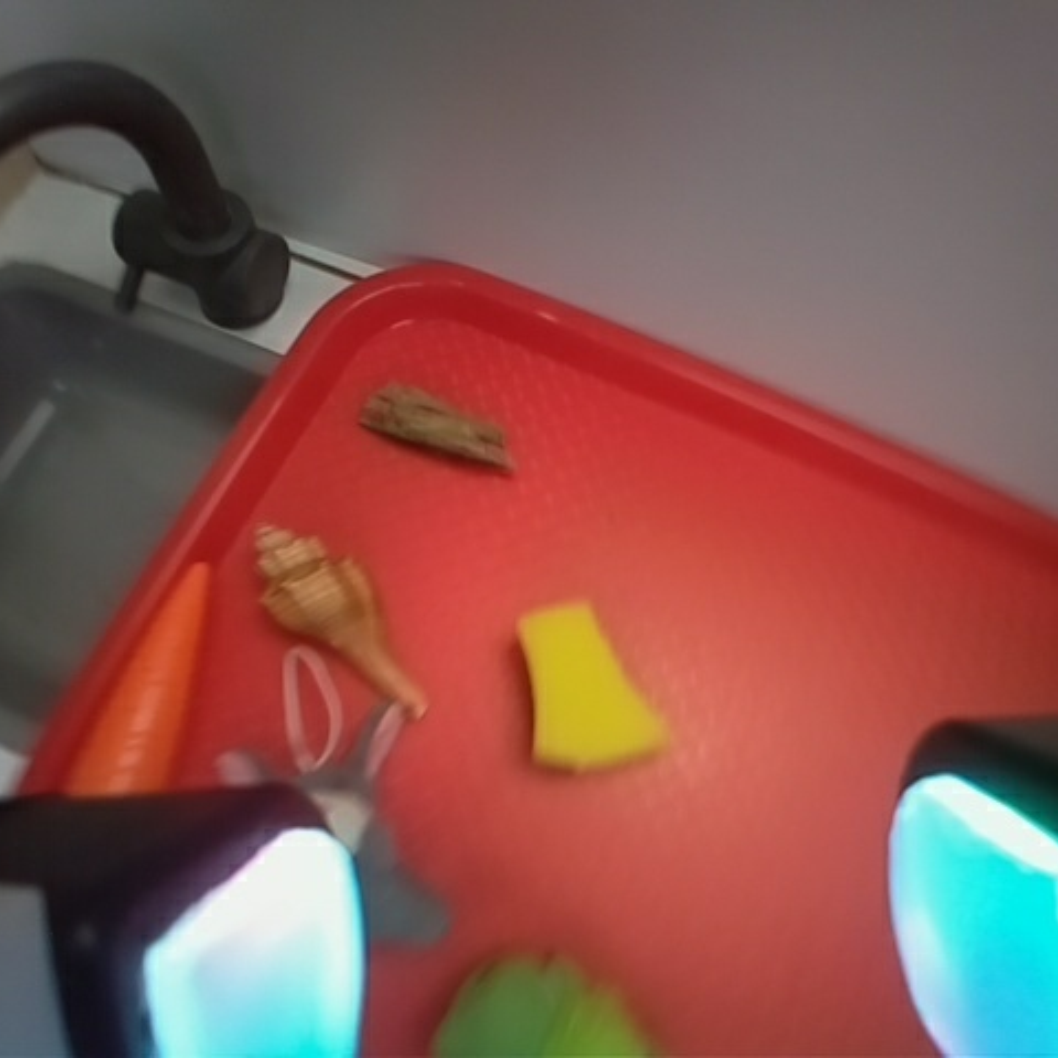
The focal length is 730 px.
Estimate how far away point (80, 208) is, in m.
0.309
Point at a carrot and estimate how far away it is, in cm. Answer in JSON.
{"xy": [148, 695], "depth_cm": 23.2}
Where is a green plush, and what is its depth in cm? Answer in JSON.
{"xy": [534, 1017], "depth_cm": 20.4}
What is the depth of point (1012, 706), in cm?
28.9
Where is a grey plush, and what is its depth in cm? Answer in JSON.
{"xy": [386, 862], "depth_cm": 22.0}
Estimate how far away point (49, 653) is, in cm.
25.7
